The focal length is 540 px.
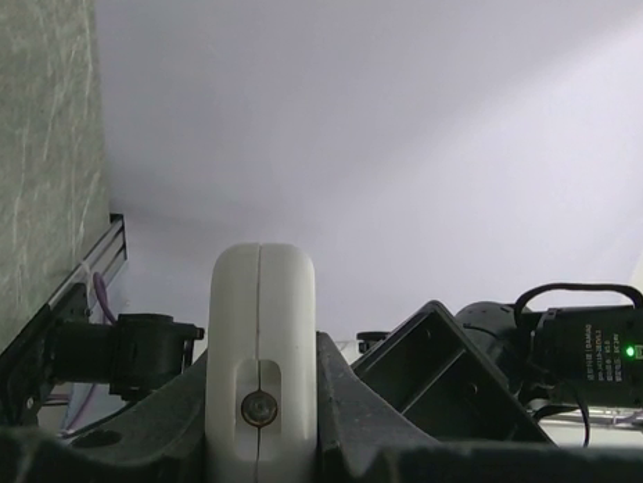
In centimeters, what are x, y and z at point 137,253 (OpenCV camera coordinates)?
(-28.4, 1.8, 83.0)

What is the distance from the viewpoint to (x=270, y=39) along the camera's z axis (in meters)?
0.724

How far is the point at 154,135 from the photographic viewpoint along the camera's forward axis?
757 mm

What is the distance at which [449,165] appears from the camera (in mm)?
829

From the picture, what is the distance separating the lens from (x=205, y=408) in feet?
0.275

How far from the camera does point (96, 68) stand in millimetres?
673

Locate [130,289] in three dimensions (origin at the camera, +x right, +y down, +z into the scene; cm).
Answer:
(-30.5, 7.7, 85.4)

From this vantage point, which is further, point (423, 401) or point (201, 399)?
point (423, 401)

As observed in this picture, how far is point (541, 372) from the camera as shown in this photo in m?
0.304

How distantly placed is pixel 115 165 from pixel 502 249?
618mm

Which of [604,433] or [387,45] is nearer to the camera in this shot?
[387,45]

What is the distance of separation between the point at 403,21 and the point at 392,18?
16 millimetres

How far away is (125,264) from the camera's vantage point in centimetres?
83.2

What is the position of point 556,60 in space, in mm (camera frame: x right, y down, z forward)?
(328, -252, 782)

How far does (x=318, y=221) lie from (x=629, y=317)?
1.919 feet

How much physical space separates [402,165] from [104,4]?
1.487ft

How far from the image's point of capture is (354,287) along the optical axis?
2.959 feet

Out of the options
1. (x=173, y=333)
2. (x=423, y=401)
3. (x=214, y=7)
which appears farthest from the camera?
(x=214, y=7)

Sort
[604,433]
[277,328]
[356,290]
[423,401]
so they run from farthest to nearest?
1. [604,433]
2. [356,290]
3. [423,401]
4. [277,328]

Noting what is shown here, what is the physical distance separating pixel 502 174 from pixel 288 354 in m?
0.822

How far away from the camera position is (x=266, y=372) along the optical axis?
8.1 centimetres

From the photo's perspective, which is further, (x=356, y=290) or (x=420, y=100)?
(x=356, y=290)

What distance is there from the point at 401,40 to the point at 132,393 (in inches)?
21.92
